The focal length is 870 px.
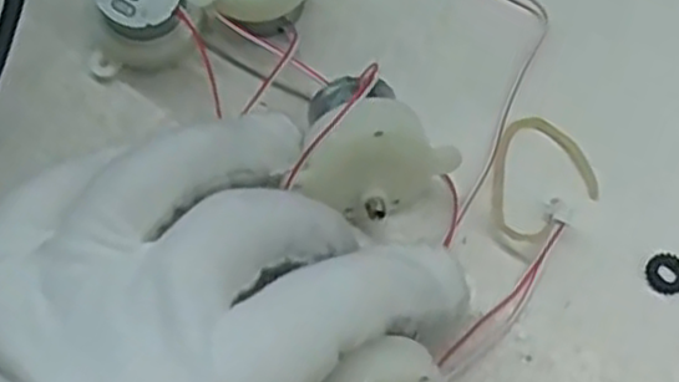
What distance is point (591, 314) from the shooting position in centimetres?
22.0

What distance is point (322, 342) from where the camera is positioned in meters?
0.177

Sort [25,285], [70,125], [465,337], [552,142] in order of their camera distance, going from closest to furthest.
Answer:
1. [25,285]
2. [465,337]
3. [552,142]
4. [70,125]

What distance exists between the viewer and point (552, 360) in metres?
0.216

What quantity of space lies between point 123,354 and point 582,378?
0.366ft

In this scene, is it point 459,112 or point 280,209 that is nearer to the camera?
point 280,209

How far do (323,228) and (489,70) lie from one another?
8.4 centimetres

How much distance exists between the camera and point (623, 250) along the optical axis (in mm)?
227

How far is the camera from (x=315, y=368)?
0.583ft

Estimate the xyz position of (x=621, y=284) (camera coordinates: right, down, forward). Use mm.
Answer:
(72, 24, 224)

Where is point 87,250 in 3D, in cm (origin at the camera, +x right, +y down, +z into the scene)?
(-5.5, 1.3, 18.8)

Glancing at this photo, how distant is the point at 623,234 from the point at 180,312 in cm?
12.0

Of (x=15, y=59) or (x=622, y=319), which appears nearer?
(x=622, y=319)

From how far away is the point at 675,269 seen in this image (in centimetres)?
22.3

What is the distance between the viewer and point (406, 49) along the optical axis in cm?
25.8

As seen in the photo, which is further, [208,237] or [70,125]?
[70,125]

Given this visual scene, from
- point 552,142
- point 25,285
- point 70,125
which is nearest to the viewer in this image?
point 25,285

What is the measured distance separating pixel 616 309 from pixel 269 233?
0.093 metres

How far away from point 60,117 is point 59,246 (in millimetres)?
84

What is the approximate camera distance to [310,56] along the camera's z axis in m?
0.256

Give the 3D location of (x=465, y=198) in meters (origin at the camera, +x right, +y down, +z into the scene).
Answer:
(0.034, 0.002, 0.233)

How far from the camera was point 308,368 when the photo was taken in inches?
6.94

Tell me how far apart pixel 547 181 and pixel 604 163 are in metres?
0.017
